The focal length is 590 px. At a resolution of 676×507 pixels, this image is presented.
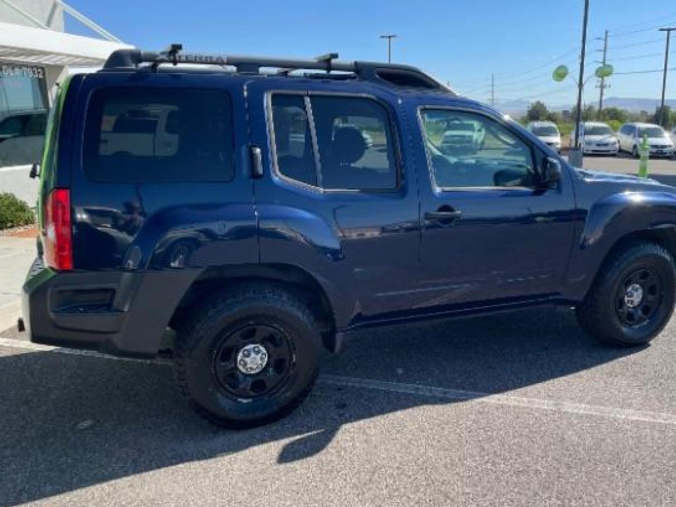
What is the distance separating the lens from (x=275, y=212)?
3.21m

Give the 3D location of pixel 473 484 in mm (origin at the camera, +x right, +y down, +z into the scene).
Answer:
(653, 1110, 2841)

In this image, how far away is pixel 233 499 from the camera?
2766 mm

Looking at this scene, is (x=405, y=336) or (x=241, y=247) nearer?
(x=241, y=247)

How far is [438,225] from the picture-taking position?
3.64 meters

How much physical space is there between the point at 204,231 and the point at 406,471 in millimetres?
1591

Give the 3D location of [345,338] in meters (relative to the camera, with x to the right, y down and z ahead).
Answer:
(0.05, 0.54, 3.75)

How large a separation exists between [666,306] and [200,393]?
356cm

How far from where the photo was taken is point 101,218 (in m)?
2.97

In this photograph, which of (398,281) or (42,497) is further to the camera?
(398,281)

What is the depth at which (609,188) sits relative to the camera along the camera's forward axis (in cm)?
419

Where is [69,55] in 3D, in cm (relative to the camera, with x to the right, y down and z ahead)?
(-448, -330, 993)

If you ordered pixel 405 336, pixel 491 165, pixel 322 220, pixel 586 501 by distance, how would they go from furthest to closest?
pixel 405 336
pixel 491 165
pixel 322 220
pixel 586 501

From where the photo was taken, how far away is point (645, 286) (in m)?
4.49

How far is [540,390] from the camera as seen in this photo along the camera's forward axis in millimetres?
3820

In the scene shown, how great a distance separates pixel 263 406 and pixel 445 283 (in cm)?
137

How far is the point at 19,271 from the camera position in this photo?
6.45m

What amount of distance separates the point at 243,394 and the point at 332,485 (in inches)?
31.5

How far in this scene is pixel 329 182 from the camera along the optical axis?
3441 millimetres

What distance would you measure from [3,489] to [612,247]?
13.3ft

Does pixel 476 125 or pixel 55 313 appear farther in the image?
pixel 476 125

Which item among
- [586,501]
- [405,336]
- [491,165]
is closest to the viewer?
[586,501]

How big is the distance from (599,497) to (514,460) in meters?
0.43
